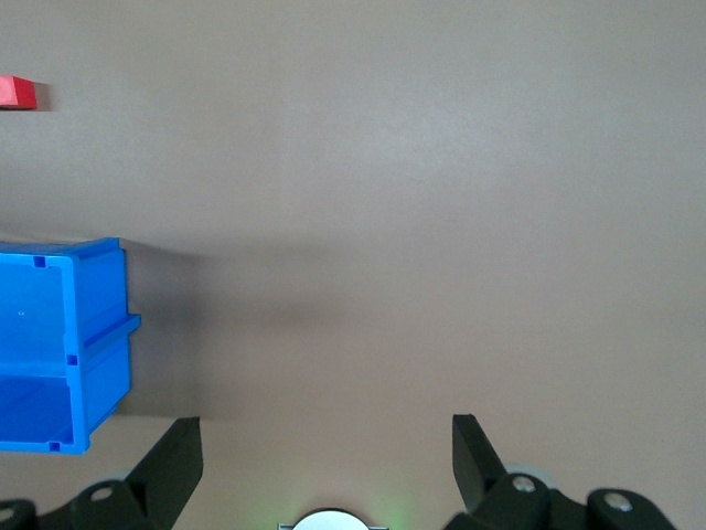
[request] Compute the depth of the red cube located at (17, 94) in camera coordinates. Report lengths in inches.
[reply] Roughly 21.4 inches
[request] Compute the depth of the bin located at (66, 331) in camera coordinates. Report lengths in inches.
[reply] Roughly 19.0 inches
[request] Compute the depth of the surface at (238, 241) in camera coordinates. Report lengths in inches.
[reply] Roughly 24.3 inches
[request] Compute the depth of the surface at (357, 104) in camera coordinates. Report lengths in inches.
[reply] Roughly 22.9 inches
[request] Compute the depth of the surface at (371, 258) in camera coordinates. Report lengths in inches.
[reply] Roughly 24.6 inches
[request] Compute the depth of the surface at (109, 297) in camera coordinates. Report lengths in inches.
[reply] Roughly 22.7 inches
